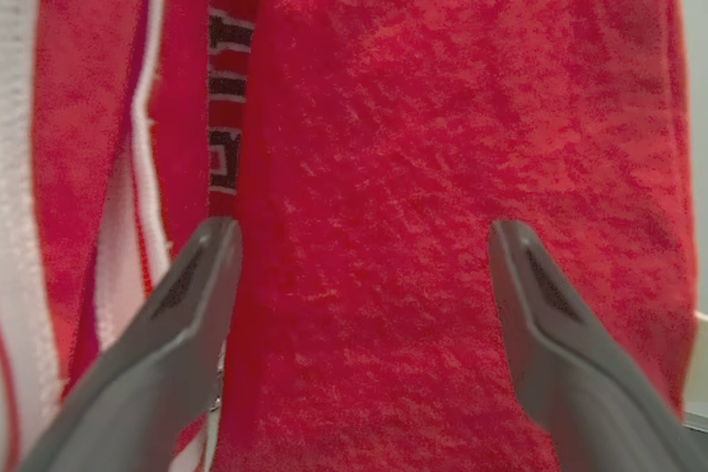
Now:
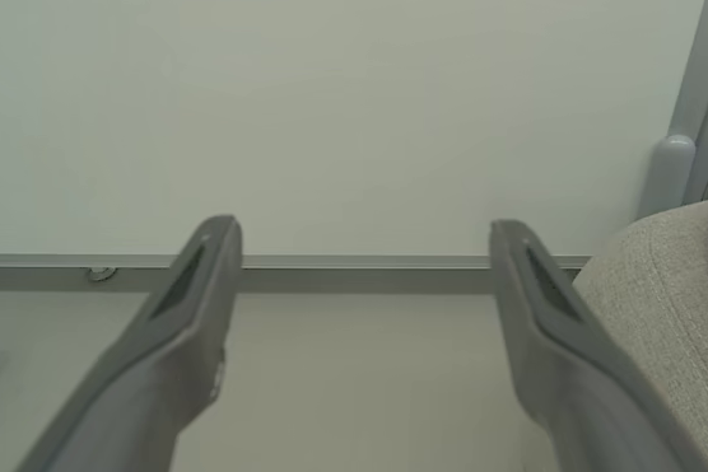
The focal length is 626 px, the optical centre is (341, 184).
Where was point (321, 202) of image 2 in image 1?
hidden
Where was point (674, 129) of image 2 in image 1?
out of view
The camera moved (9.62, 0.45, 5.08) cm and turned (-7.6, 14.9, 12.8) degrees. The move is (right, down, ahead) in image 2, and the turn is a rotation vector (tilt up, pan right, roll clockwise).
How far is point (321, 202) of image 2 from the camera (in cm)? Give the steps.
Match in image 1: hidden, so can't triangulate
Estimated depth ≈ 68.5 cm
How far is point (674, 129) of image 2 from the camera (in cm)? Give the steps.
Match in image 1: out of view, so can't triangulate
Estimated depth ≈ 61.1 cm
